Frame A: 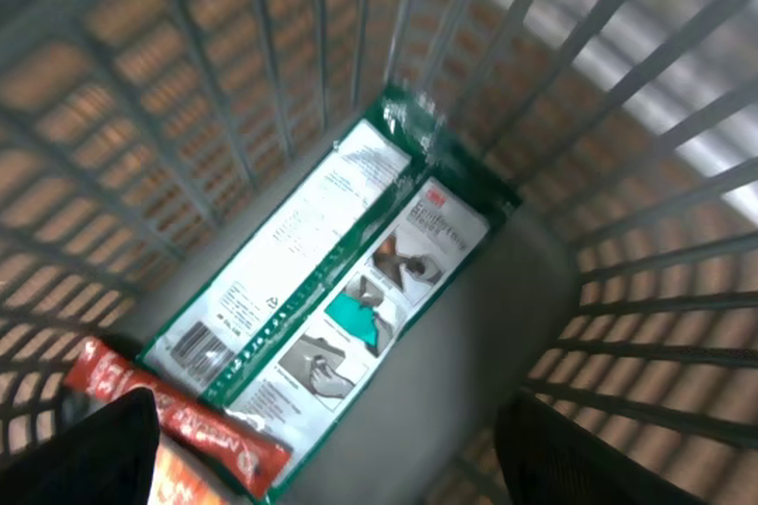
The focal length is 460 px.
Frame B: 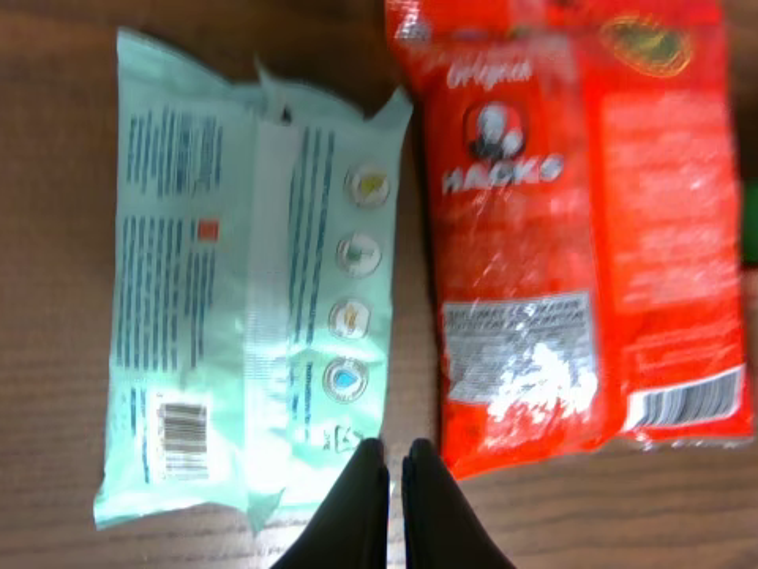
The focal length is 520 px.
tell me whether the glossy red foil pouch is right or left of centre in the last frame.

Right

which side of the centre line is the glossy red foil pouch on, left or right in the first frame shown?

Left

